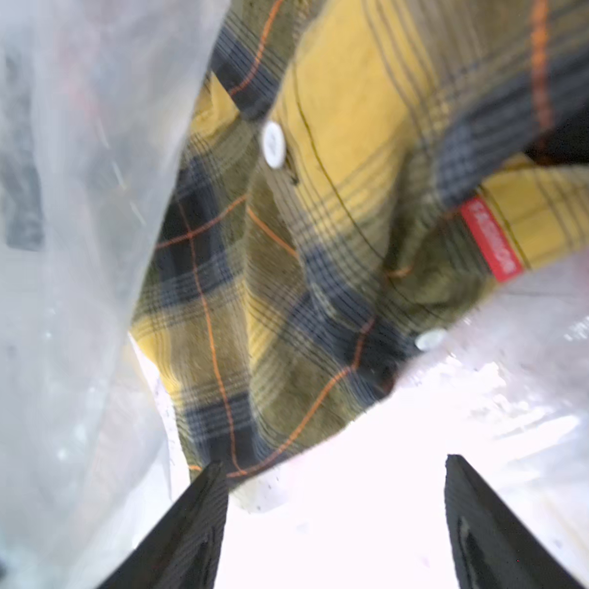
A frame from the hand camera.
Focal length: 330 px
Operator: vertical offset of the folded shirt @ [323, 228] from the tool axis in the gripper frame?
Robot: Up 5.9 centimeters
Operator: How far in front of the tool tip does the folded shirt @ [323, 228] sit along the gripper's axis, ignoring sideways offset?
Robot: Approx. 3.1 centimeters
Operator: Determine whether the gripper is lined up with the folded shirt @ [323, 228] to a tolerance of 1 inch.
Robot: No
